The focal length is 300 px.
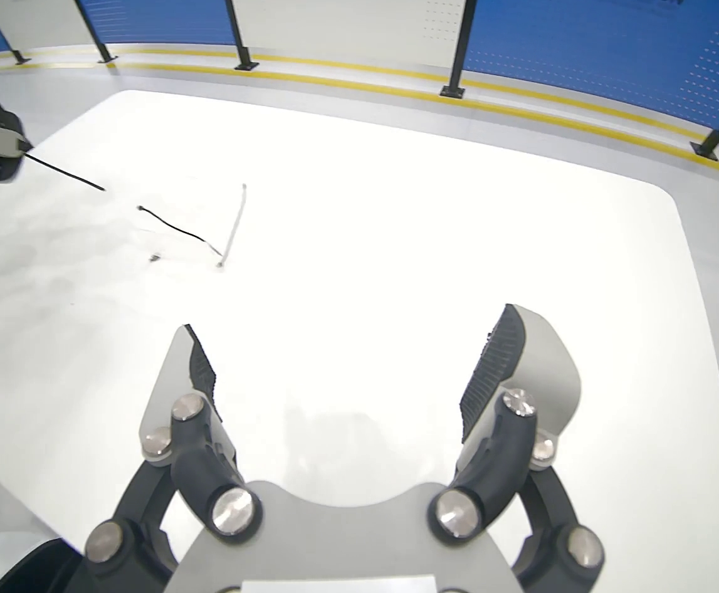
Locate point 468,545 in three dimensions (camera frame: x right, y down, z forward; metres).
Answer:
(0.020, 0.046, 0.056)

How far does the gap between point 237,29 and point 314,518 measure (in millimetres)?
2884

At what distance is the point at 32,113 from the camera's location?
2.03 meters

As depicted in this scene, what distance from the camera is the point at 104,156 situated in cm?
46.2

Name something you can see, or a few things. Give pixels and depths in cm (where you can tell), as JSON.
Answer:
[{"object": "curved black zip tie", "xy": [178, 229]}, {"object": "tiny loose scrap", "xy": [154, 256], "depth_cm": 33.8}]

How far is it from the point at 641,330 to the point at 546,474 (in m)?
0.31

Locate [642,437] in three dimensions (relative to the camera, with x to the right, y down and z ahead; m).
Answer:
(0.225, 0.113, 0.233)

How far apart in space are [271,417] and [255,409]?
0.01 m

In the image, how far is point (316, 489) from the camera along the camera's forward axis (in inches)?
8.50

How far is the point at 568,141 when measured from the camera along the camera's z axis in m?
1.67

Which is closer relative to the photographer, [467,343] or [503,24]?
[467,343]

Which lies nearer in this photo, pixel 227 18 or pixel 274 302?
pixel 274 302

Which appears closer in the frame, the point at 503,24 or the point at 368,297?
the point at 368,297

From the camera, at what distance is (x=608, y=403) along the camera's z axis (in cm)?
24.9

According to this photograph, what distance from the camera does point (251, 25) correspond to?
6.504 ft

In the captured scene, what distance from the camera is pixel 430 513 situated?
2.30 inches

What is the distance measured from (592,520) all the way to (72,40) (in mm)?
4327

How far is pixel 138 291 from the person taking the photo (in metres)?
0.31
